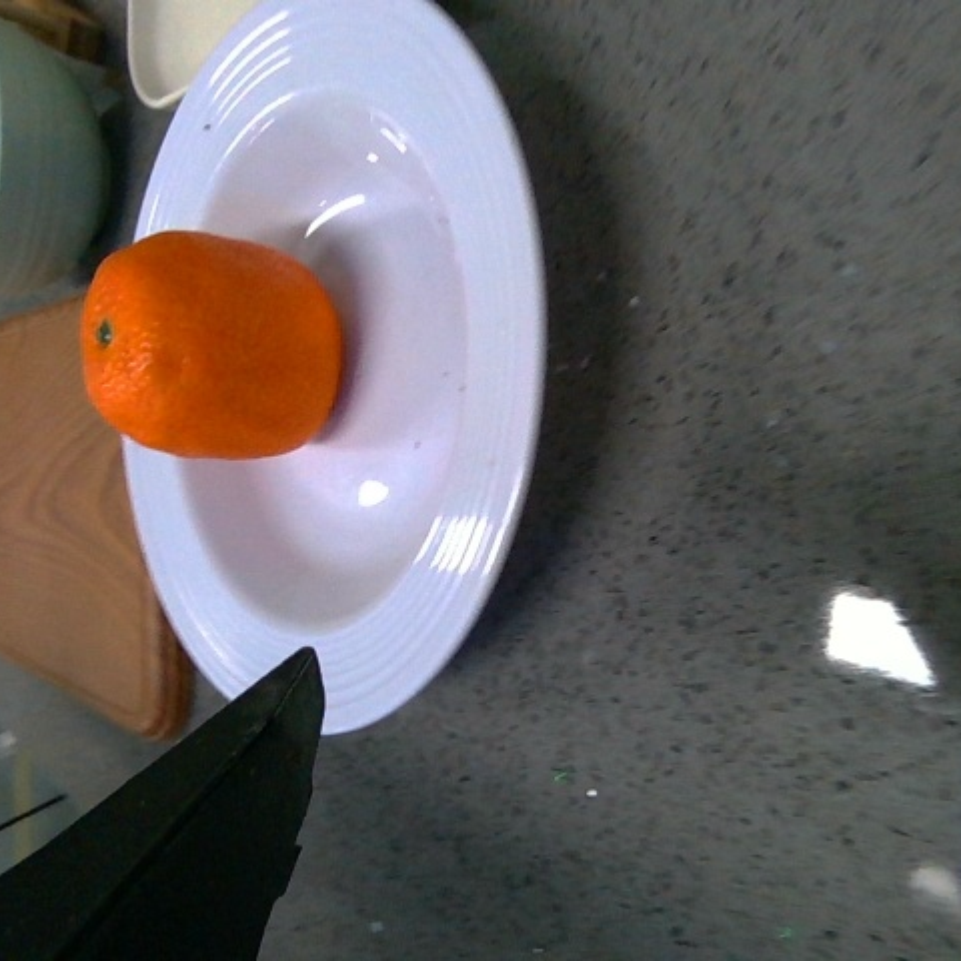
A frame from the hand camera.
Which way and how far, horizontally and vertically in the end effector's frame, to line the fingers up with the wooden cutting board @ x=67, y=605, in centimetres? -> 28.4 cm to the left, then 20.3 cm down
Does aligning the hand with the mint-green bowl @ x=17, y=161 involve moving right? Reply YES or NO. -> NO
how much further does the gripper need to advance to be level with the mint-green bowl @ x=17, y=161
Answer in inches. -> 11.8 in
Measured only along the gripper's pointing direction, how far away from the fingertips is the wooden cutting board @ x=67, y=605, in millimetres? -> 268 mm
